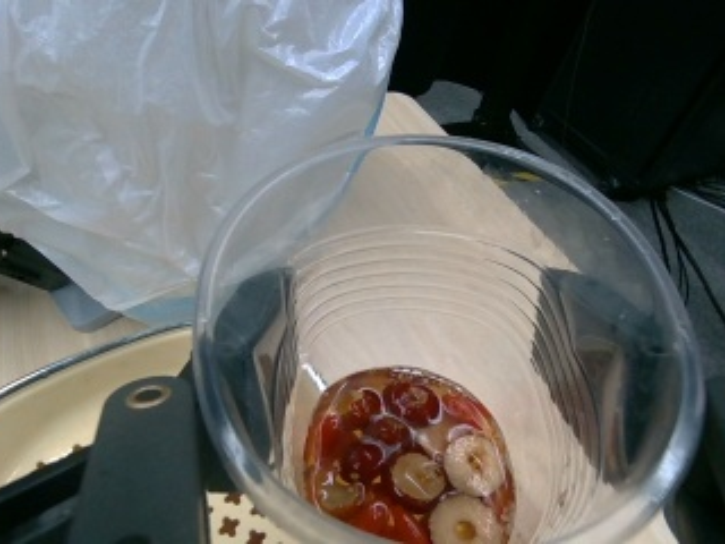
the surface at x=515, y=107 camera distance (feet): 6
the surface at x=508, y=37 distance to camera (feet): 5
closer: the surface at x=189, y=211 or the surface at x=5, y=37: surface at x=5, y=37
depth at the surface at x=678, y=279 (feet): 5
camera-to-surface at x=667, y=150 distance (feet): 5
